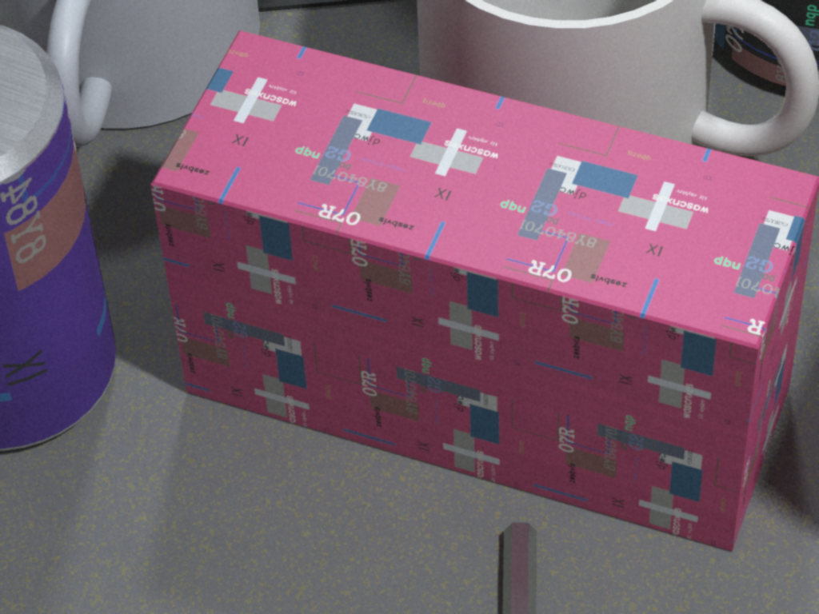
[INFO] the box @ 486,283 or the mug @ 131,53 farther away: the mug
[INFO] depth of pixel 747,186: 68 centimetres
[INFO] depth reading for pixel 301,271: 69 centimetres
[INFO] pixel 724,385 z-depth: 66 centimetres
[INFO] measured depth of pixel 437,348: 69 centimetres
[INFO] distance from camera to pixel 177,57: 81 centimetres
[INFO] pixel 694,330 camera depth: 65 centimetres
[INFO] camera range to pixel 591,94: 74 centimetres
